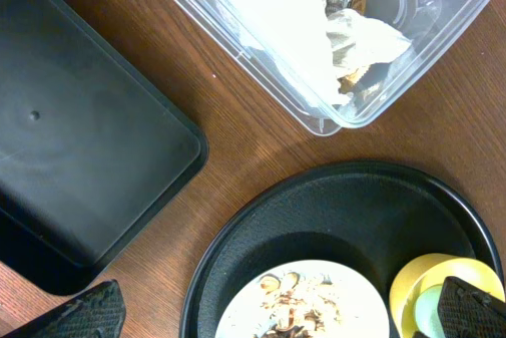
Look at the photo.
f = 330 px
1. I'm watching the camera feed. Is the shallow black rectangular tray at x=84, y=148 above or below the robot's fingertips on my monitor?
Above
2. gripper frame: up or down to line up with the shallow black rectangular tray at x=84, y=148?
Down
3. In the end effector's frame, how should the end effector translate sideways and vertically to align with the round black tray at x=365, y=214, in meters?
0.086 meters right, 0.112 meters down
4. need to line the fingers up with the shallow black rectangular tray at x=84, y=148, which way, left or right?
Left
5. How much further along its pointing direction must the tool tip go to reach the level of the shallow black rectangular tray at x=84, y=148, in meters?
0.203 meters
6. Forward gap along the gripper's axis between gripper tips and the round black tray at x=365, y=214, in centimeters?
22.7 centimeters
